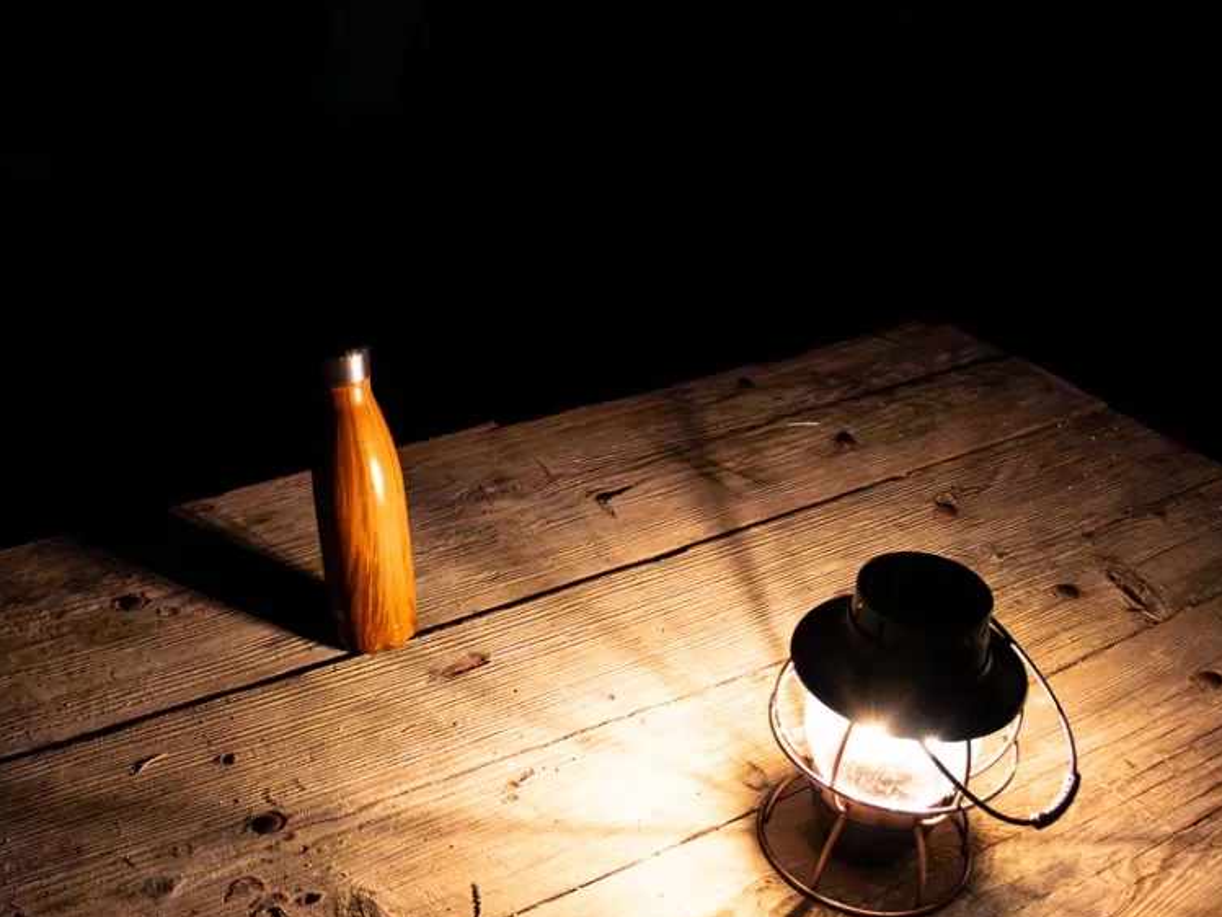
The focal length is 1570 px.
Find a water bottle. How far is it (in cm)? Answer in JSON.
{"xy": [364, 513], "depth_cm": 116.3}
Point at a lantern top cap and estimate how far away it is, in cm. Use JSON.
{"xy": [912, 653], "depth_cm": 92.7}
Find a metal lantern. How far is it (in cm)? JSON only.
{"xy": [903, 722], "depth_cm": 92.8}
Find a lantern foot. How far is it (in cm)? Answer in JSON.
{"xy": [826, 852], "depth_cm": 105.5}
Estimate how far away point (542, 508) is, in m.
1.40
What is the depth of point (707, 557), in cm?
133.9
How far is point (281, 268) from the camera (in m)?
1.08
